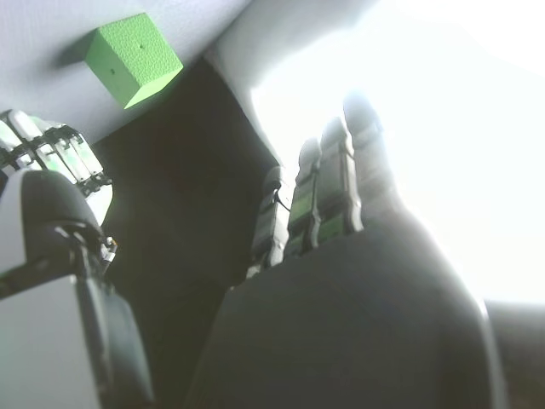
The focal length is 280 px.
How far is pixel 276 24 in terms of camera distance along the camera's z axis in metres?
0.475

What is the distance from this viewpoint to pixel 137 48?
28.1cm

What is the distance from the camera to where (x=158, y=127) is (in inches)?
28.88

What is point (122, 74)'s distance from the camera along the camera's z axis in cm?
27.9

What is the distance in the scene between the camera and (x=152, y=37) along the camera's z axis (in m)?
0.294

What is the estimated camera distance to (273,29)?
48.1cm

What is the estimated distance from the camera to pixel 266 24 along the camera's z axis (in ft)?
1.583

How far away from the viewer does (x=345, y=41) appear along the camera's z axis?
0.447 metres

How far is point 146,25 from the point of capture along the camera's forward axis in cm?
28.9
